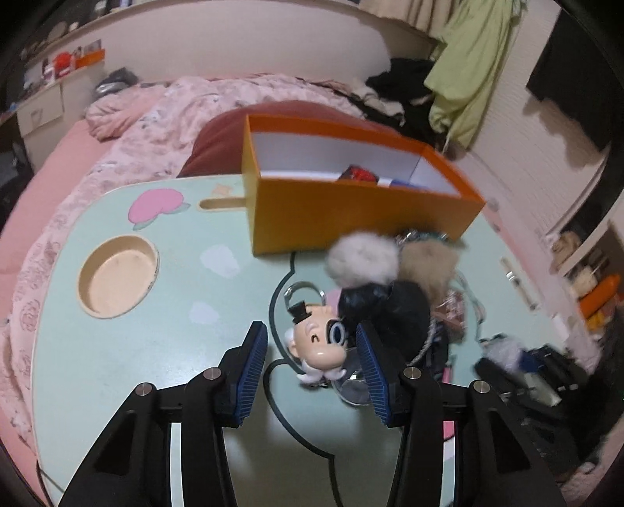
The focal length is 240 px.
**For this image, determine the depth of the surface at (478, 280).**
222 mm.

**For this image, determine the depth of the glossy plastic figurine located at (318, 343).**
113 mm.

**For this image, determine the depth of the surface at (286, 359).**
136 mm.

**For this image, determine the depth of the surface at (208, 176).**
228 mm.

